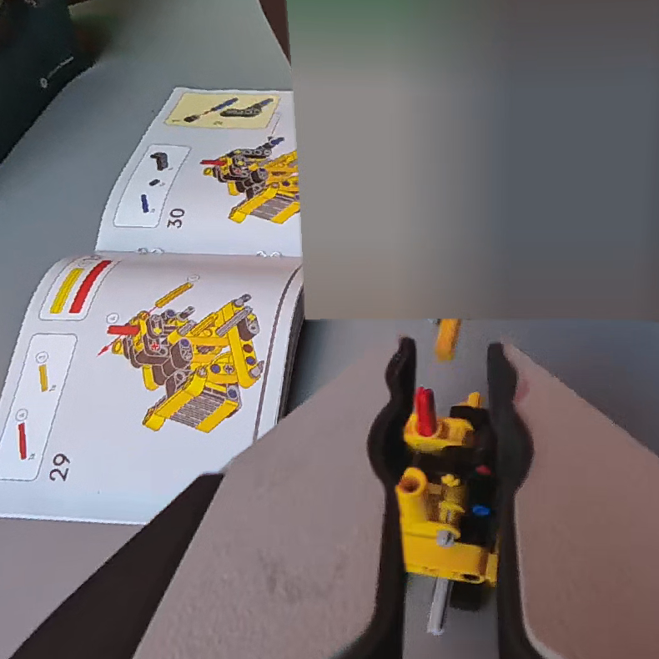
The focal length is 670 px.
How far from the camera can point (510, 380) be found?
0.113 meters

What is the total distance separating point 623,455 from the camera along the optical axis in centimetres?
9.0

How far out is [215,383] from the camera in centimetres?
24.2

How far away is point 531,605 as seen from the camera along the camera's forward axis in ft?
0.226

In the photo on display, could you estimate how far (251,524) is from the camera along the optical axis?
87mm

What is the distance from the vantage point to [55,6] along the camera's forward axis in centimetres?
39.2

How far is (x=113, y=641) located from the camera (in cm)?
7.3

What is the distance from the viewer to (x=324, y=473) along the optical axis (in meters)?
0.094

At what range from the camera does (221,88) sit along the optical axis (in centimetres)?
38.7
